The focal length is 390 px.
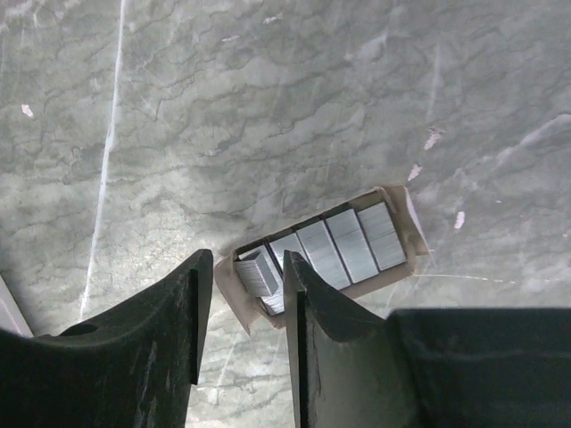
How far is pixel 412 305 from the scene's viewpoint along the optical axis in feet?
0.626

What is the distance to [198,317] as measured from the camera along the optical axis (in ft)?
0.427

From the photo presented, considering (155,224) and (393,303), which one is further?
(393,303)

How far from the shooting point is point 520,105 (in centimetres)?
16.1

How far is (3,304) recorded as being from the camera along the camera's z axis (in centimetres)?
16.7

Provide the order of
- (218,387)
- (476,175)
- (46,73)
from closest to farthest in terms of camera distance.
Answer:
(46,73) < (476,175) < (218,387)

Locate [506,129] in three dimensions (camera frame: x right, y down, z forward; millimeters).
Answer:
(91, -35, 164)

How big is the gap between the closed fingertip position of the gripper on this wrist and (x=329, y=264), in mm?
43

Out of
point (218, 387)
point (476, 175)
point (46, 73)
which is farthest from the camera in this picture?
point (218, 387)

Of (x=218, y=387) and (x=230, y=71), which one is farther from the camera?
(x=218, y=387)

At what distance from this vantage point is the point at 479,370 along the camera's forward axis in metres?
0.032

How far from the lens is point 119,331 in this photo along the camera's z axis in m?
0.071

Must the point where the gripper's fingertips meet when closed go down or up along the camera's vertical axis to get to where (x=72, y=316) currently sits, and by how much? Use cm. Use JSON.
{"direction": "down", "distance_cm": 3.2}

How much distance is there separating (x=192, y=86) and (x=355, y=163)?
74 mm

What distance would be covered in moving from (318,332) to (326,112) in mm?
106

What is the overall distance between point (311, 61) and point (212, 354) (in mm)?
145

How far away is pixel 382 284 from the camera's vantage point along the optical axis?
181 mm

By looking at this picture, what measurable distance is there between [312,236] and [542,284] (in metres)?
0.116

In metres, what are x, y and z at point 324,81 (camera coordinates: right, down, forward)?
(0.015, -0.052, 0.153)

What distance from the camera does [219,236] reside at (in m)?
0.172

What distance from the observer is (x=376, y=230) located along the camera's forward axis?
0.562ft

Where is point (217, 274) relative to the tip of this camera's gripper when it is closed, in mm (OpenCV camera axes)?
(-17, 10, 28)

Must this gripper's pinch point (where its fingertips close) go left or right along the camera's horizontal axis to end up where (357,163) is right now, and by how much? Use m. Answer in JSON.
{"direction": "right", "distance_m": 0.045}

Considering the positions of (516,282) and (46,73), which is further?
(516,282)

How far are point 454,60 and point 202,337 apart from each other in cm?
14.3

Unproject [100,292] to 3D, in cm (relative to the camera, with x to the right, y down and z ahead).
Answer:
(-8.8, 3.7, 17.8)

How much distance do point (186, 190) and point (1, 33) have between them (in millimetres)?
91
